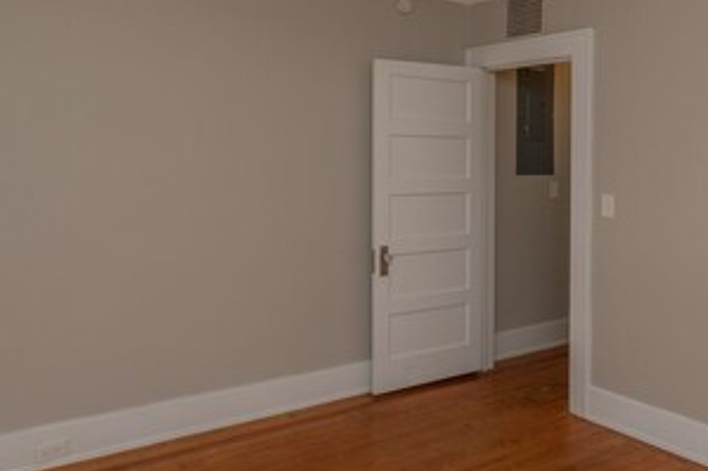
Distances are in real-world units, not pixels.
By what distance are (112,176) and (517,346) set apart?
2976mm

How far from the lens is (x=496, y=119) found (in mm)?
4860

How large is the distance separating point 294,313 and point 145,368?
821 mm

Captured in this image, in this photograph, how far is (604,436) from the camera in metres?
3.68

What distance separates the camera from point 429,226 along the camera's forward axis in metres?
4.44

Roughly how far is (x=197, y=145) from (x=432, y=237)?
5.04 ft

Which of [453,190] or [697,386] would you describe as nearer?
[697,386]

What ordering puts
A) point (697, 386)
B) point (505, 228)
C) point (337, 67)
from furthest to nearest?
point (505, 228)
point (337, 67)
point (697, 386)

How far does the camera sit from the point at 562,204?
532cm

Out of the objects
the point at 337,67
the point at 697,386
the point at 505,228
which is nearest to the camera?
the point at 697,386

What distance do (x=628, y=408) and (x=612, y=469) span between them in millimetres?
494

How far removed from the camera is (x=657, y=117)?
3.40 metres

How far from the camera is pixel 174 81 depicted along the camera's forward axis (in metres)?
3.67

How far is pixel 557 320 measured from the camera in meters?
5.29

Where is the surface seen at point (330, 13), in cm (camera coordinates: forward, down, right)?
(409, -131, -12)

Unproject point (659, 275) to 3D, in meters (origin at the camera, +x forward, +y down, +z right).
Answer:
(3.47, 0.20, 1.57)

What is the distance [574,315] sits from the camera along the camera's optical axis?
3.95m

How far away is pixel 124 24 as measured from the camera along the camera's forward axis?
3.52 m

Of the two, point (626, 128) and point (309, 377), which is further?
point (309, 377)

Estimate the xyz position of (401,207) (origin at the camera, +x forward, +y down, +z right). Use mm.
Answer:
(4330, -185, 309)

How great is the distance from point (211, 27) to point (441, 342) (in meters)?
2.35

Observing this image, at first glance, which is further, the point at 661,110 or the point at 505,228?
the point at 505,228

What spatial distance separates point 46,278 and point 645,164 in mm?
2941
